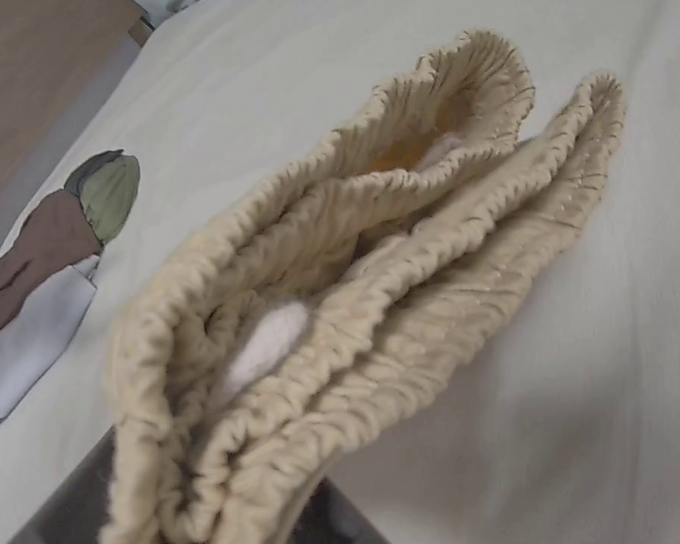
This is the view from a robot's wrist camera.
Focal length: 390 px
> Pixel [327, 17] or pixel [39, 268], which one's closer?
Pixel [39, 268].
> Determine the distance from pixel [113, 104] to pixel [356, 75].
Roughly 803 millimeters.
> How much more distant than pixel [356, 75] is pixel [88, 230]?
Roughly 78 millimeters.
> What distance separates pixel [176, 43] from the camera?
Roughly 860 millimeters.
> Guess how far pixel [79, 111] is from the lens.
Roughly 921 millimeters.
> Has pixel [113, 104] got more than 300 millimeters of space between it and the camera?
Yes.
